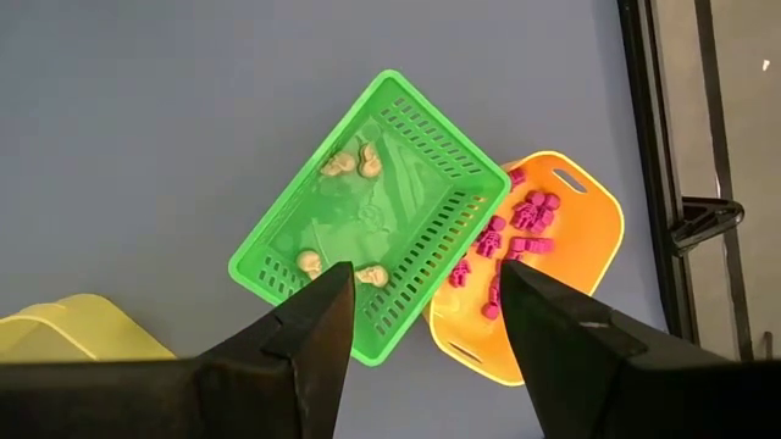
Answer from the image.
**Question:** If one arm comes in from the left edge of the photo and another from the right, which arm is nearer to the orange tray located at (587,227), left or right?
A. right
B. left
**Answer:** A

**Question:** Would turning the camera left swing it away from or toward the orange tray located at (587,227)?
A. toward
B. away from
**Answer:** B

